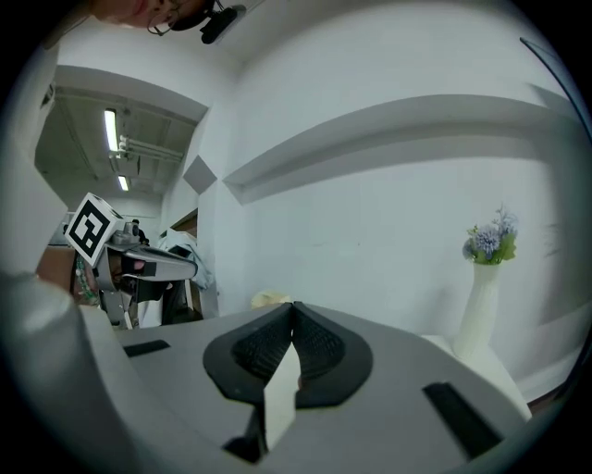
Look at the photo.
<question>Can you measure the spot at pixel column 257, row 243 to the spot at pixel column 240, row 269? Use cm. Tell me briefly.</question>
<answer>Estimated: 26.1 centimeters.</answer>
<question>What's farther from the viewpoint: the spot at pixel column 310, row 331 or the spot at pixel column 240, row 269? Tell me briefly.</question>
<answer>the spot at pixel column 240, row 269</answer>
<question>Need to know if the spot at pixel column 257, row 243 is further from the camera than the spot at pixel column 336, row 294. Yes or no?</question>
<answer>Yes</answer>
